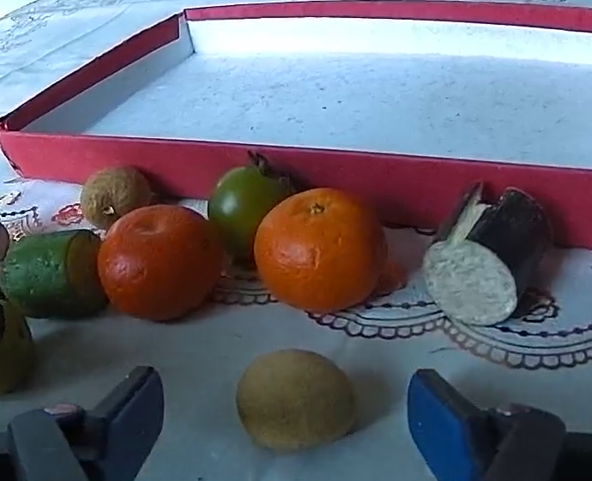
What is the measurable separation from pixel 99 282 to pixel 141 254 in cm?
2.6

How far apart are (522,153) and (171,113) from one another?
0.204 m

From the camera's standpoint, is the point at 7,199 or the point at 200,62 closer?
the point at 7,199

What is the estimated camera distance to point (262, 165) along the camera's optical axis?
23.7cm

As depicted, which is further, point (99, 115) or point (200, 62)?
point (200, 62)

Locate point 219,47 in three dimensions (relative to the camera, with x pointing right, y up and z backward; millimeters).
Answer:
(-55, 138, -442)

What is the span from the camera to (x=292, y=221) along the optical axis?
20.6 centimetres

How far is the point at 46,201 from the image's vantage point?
308 mm

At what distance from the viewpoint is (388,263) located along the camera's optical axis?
22.7 centimetres

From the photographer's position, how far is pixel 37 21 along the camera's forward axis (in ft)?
2.302

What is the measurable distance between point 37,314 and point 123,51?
9.38 inches

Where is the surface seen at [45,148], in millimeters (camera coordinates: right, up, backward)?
(-125, 45, -299)

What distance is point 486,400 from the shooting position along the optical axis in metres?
0.171

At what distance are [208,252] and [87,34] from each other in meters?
0.453

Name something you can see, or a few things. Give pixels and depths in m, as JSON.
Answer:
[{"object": "longan", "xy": [294, 399], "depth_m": 0.159}]

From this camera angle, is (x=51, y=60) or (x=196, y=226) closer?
(x=196, y=226)

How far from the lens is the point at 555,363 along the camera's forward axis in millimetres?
177

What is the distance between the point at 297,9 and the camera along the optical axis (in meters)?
0.403
